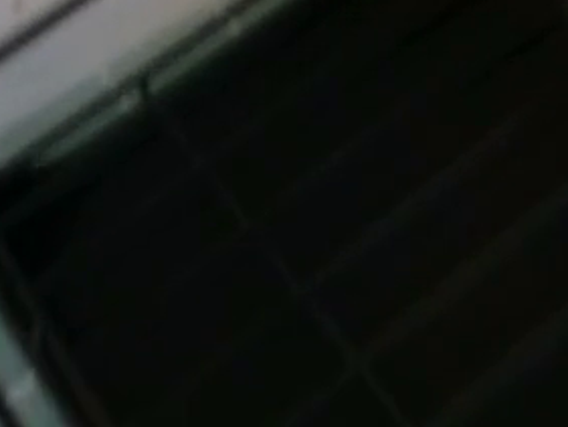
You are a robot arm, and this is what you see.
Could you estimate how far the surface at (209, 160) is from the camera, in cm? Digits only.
43.0
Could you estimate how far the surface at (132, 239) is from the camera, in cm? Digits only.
42.1
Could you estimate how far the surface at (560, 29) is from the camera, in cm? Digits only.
42.8
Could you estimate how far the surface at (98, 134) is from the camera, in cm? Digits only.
43.9
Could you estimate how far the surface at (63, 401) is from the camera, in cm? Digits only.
38.2
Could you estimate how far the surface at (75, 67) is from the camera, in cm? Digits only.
42.4
